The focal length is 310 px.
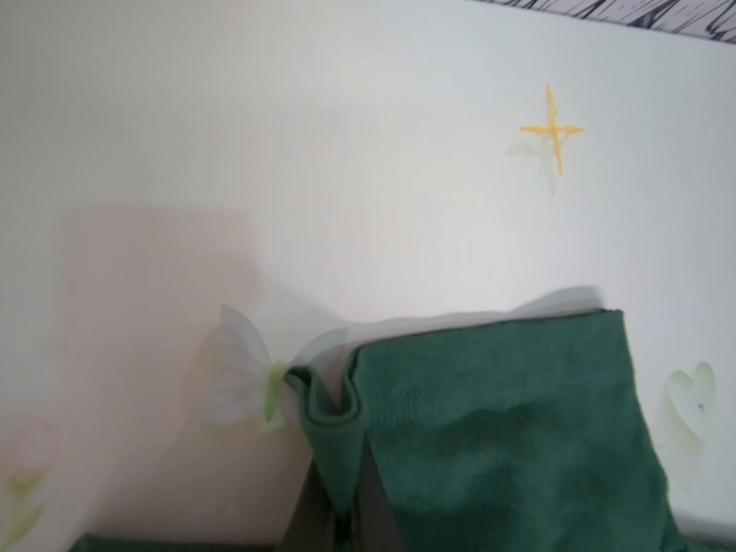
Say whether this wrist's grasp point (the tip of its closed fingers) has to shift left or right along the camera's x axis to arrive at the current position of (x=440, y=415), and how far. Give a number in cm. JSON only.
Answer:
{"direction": "right", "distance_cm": 3.2}

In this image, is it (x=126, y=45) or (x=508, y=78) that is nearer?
(x=126, y=45)

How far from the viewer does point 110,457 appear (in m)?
0.081

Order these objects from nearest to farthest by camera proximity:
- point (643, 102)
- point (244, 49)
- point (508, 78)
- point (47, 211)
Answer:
point (47, 211) → point (244, 49) → point (508, 78) → point (643, 102)

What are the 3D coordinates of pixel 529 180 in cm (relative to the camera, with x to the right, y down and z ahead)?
(7.0, -3.9, 14.0)

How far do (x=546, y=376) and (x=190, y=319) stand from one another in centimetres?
13.1

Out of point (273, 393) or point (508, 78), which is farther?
point (508, 78)

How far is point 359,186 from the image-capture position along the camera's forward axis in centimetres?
11.2

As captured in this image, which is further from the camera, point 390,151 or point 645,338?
point 645,338

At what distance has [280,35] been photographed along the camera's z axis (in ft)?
0.345

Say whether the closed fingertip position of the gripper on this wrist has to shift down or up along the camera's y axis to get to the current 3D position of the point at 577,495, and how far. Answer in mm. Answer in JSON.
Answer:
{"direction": "down", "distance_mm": 28}

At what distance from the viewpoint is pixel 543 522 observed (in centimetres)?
11.5

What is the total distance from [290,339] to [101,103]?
8.7 cm

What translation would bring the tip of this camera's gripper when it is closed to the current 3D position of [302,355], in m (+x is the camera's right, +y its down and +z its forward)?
(-0.014, -0.024, 0.004)

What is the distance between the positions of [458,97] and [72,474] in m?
0.174

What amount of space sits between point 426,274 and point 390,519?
0.242ft

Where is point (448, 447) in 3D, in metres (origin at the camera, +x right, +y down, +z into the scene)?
(0.027, 0.055, 0.110)

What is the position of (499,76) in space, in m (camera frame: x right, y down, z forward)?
(0.058, -0.083, 0.139)

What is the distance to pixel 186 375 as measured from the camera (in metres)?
0.088

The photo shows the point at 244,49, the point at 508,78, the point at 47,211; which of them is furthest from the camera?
the point at 508,78

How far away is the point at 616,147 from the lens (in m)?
0.162

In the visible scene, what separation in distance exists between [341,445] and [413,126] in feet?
0.353

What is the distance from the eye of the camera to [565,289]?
0.465ft

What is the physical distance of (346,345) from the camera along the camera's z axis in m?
0.105

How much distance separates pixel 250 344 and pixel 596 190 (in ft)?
0.549

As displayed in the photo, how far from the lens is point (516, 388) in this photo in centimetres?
12.3

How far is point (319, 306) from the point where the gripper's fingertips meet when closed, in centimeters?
4.0
